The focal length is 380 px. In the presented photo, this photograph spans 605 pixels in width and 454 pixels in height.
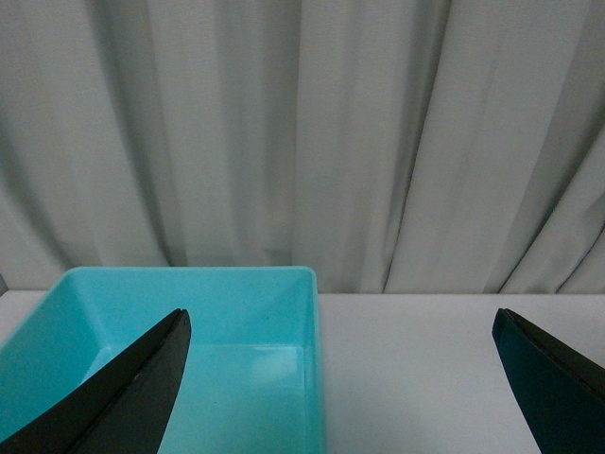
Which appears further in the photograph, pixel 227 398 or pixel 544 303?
pixel 544 303

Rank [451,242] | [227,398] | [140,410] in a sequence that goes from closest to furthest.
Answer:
[140,410], [227,398], [451,242]

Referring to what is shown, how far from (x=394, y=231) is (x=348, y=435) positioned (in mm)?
225

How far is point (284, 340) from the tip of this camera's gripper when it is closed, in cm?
33.5

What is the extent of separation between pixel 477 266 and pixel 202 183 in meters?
0.353

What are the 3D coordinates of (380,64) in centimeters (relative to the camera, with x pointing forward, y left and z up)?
(33.4, -7.0, 14.9)

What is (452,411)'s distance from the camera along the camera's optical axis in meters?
0.369

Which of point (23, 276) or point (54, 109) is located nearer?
point (54, 109)

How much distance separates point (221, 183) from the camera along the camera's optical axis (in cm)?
39.4

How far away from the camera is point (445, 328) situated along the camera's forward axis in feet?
1.513

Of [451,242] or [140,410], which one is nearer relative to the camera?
[140,410]

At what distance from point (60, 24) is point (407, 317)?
468mm

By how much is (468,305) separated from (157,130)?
436 millimetres

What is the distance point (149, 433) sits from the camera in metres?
0.080

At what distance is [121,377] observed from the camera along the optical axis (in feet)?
0.236

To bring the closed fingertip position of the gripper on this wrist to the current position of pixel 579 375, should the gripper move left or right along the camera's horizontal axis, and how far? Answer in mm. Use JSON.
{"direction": "right", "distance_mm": 46}

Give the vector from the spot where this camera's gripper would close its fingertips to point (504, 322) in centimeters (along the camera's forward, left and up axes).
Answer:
(-0.4, -4.4, -0.2)

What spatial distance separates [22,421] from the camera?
0.303 metres

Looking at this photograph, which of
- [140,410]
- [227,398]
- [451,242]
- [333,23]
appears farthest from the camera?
[451,242]

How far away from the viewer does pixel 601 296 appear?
0.522 meters

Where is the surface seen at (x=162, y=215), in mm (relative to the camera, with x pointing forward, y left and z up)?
(442, 164, 20)

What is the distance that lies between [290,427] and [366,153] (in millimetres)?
273

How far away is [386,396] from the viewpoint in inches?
14.99

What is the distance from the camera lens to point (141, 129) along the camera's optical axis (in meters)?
0.386

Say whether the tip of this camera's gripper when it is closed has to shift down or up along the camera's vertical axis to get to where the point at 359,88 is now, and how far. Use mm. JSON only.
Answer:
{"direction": "up", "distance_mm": 153}

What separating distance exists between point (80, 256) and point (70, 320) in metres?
0.134

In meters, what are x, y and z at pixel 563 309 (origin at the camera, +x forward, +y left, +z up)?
(0.497, -0.348, -0.103)
